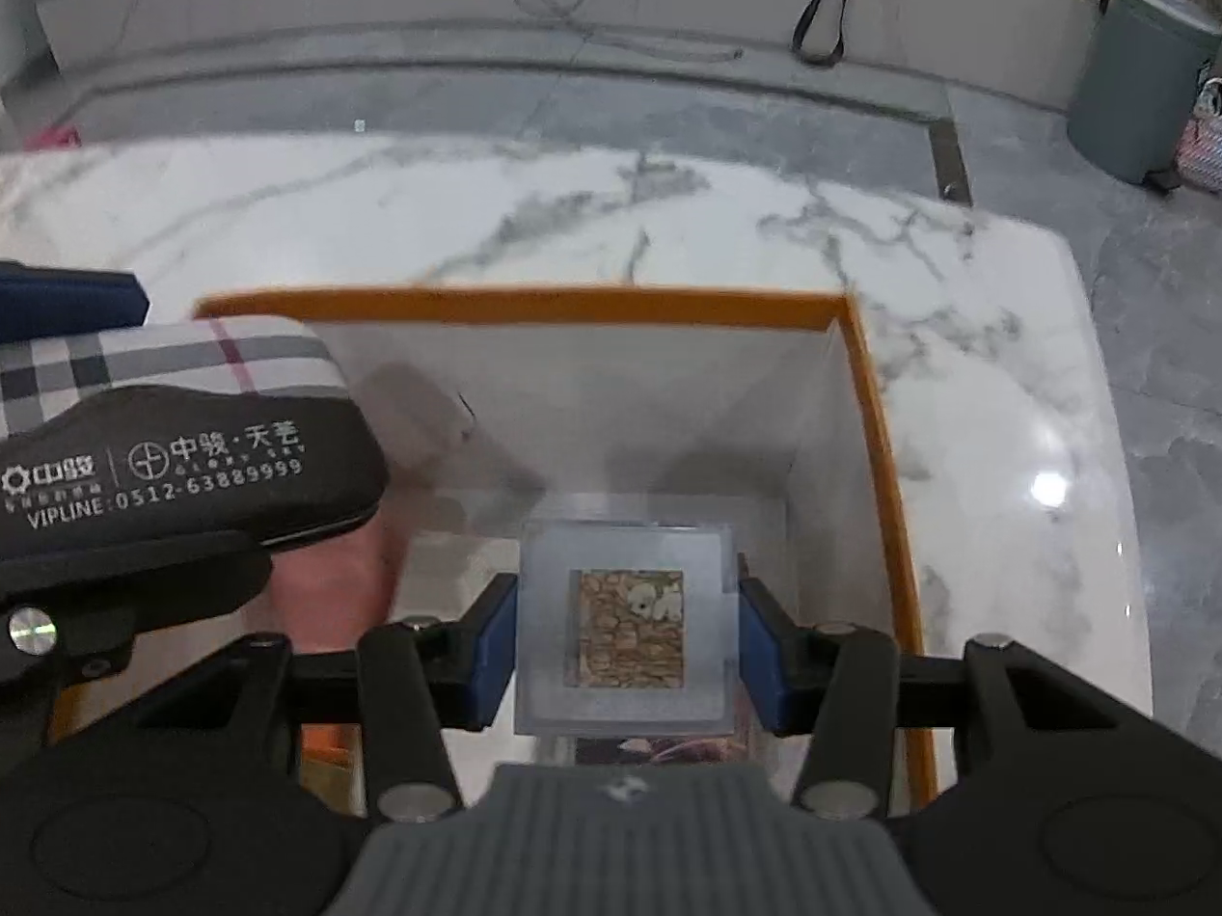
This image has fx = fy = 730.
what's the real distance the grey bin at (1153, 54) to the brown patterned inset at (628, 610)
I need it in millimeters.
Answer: 1459 millimeters
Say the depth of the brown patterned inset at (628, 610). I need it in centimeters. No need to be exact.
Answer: 13 centimeters or so.
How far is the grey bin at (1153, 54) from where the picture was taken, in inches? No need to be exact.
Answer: It's about 37 inches away.
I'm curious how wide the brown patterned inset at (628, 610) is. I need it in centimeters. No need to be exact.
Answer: Somewhere near 2 centimeters.
